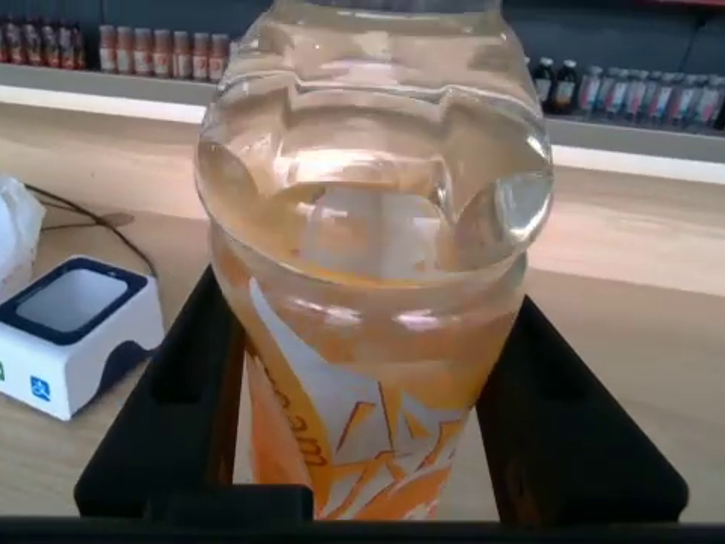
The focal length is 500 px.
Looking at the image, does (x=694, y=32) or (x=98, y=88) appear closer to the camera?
(x=98, y=88)

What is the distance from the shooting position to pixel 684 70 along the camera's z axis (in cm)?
175.8

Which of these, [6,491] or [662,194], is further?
[662,194]

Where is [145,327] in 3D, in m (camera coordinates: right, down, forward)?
(-0.171, 0.044, 0.376)

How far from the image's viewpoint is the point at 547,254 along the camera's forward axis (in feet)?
1.976

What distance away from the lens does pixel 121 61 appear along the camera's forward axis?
1.796 m

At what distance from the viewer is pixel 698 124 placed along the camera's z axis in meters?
1.653

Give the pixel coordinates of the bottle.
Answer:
[372,302]

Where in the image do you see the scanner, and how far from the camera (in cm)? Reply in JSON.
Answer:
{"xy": [65, 334], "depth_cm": 32.7}

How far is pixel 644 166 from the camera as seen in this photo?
459 millimetres

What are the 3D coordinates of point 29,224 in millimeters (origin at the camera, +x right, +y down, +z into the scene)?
(-341, -49, 476)

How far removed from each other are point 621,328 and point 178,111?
0.502 m

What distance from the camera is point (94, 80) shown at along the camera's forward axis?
52.9 centimetres

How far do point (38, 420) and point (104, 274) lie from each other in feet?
0.397

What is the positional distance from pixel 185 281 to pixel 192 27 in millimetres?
1723

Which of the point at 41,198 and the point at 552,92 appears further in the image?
the point at 552,92

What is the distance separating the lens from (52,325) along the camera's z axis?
337 millimetres

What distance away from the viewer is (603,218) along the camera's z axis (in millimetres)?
570

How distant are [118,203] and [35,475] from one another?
0.450 meters
